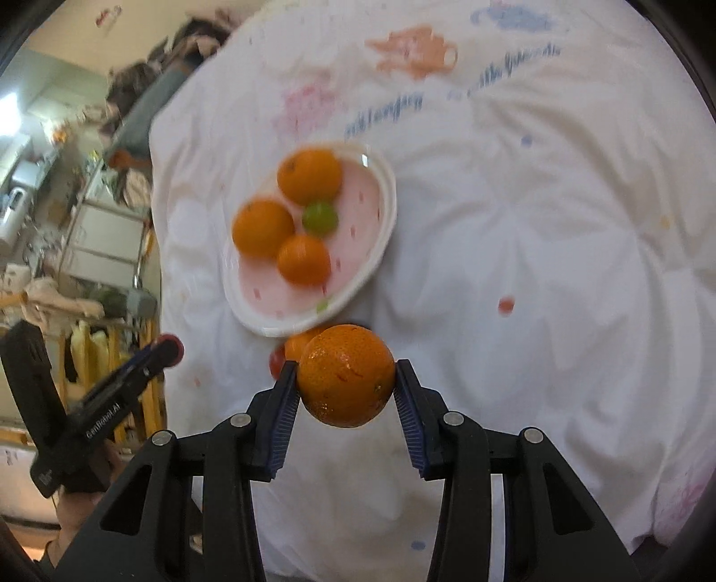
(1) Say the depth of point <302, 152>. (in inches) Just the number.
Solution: 8.8
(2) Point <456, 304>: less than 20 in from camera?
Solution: yep
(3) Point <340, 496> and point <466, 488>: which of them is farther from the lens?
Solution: point <340, 496>
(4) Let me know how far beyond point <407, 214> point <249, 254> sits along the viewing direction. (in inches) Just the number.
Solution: 2.1
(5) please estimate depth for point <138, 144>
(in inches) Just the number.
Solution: 15.2
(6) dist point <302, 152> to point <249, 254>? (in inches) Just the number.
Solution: 4.3
